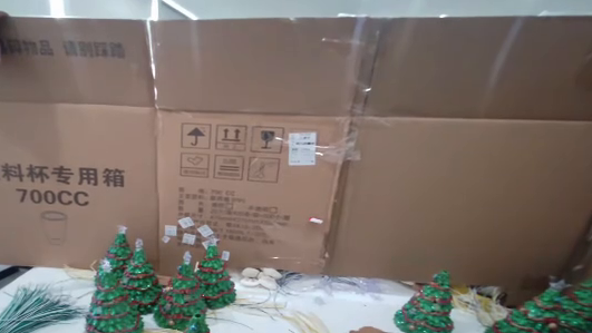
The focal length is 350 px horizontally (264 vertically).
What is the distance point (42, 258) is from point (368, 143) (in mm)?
811

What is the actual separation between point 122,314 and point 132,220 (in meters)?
0.304

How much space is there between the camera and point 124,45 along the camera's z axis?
2.159ft

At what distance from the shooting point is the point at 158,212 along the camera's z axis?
0.741 meters

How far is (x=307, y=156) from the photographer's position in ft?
2.316

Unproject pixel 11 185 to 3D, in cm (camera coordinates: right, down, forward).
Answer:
(-62.8, 4.7, 68.5)

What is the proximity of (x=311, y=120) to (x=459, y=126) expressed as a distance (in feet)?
0.854

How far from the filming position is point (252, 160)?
2.337 ft

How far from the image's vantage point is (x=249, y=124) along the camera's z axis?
2.308 feet

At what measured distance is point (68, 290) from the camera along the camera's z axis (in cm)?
61.0

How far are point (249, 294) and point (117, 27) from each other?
729mm

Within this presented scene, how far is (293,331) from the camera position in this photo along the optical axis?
59.3cm

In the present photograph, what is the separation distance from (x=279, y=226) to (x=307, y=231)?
0.060 metres

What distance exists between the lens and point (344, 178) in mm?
727

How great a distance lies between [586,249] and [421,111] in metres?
0.495

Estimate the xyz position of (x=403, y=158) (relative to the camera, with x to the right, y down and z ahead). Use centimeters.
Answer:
(19.8, -1.3, 72.4)

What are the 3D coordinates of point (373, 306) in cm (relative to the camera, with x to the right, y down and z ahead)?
(16.9, 40.2, 73.6)

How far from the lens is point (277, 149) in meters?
0.707
